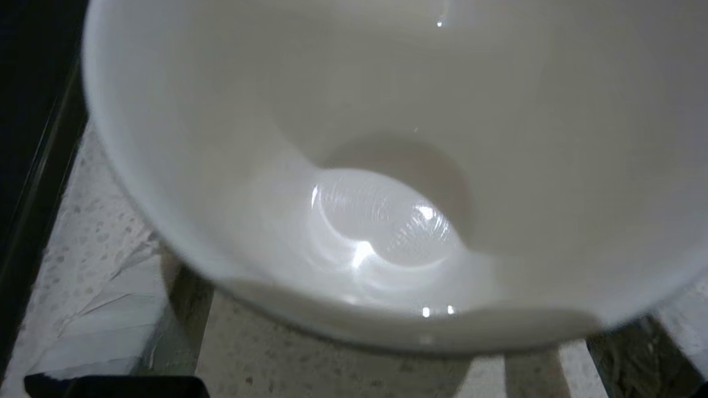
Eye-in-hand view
1. please estimate depth for the spot at pixel 427,196
14.0 centimetres
2. please estimate depth for the spot at pixel 64,389
6.0 centimetres
3. please estimate depth for the spot at pixel 50,39
17.0 centimetres
4. please estimate depth for the spot at pixel 360,221
13.7 centimetres
5. please estimate depth for the spot at pixel 493,367
12.0 centimetres
6. please estimate depth for the spot at pixel 334,179
14.3 centimetres
7. Give the depth of the spot at pixel 393,155 relative to the camera.
14.4 centimetres
8. need distance the spot at pixel 360,221 to the spot at pixel 427,196
2.5 centimetres
